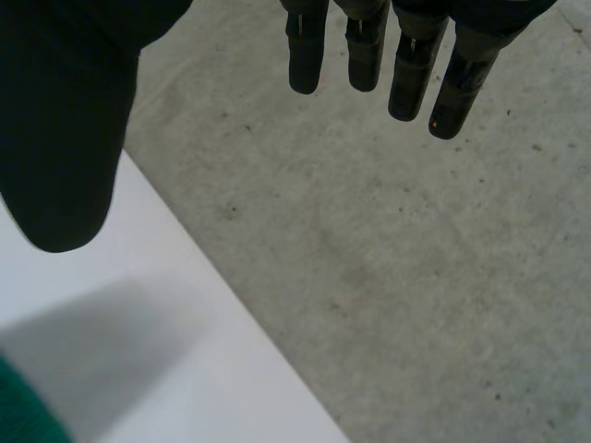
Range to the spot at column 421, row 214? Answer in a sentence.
The spot at column 421, row 214 is at a depth of 19.4 inches.
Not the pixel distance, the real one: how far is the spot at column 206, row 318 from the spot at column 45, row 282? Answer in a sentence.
The distance of the spot at column 206, row 318 from the spot at column 45, row 282 is about 7.5 inches.
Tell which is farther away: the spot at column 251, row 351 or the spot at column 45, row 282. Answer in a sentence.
Of the two, the spot at column 251, row 351 and the spot at column 45, row 282, the farther is the spot at column 251, row 351.
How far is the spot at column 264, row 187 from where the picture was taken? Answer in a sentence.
In camera coordinates, the spot at column 264, row 187 has a depth of 20.5 inches.
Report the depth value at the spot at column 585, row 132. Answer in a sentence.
The spot at column 585, row 132 has a depth from the camera of 17.9 inches.
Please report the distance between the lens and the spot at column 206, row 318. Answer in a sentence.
From the lens, the spot at column 206, row 318 is about 17.2 inches away.
